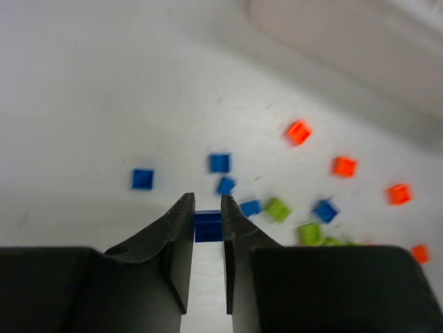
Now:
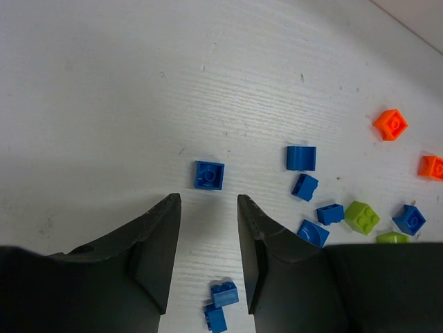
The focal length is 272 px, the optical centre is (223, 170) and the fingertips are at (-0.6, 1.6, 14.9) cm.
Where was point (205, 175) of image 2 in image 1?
[140, 180]
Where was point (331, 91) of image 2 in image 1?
[244, 110]
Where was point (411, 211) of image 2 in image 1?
[323, 203]
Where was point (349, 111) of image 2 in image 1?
[261, 124]
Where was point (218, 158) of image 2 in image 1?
[152, 166]
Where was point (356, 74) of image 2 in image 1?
[266, 95]
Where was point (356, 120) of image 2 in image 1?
[269, 131]
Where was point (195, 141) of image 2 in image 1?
[133, 154]
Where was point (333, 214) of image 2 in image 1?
[251, 207]
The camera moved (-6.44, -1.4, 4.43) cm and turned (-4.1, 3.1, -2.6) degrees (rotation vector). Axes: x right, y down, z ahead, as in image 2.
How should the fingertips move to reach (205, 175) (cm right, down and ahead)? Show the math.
Same point in image 1: (140, 180)
Lens distortion: small
Corrected for the turn = (140, 180) rotated by (4.1, -3.1, 2.6) degrees = (124, 156)
Disparity in x = 124 - 205 = -81 px
Pixels from centre = 124 - 223 = -99 px
Depth = (focal length · move right - pixels from centre · move ahead) / disparity = (272 · (-6.44) - (-99) · 4.43) / (-81) = (-1751.68 - (-438.57)) / (-81) = -1313.11 / (-81) = 16.2 cm
Right of the camera = (x - centre x) · depth / focal length = (205 - 223) · 16.2 / 272 = -1.1 cm
Down from the camera = (y - centre y) · depth / focal length = (175 - 170) · 16.2 / 272 = 0.3 cm
Offset = (right, down, depth) - fingertips = (-1.1, 0.3, 16.2) - (-0.6, 1.6, 14.9) = (-0.5, -1.3, 1.3) cm
Between the fingers? no
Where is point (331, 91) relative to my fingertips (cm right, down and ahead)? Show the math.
Same point in image 1: (244, 110)
Lens distortion: small
Corrected for the turn = (244, 110) rotated by (4.1, -3.1, 2.6) degrees = (233, 90)
Disparity in x = 233 - 331 = -98 px
Pixels from centre = 233 - 223 = 10 px
Depth = (focal length · move right - pixels from centre · move ahead) / disparity = (272 · (-6.44) - 10 · 4.43) / (-98) = (-1751.68 - 44.3) / (-98) = -1795.98 / (-98) = 18.3 cm
Right of the camera = (x - centre x) · depth / focal length = (331 - 223) · 18.3 / 272 = 7.3 cm
Down from the camera = (y - centre y) · depth / focal length = (91 - 170) · 18.3 / 272 = -5.3 cm
Offset = (right, down, depth) - fingertips = (7.3, -5.3, 18.3) - (-0.6, 1.6, 14.9) = (7.9, -6.9, 3.4) cm
Between the fingers? no
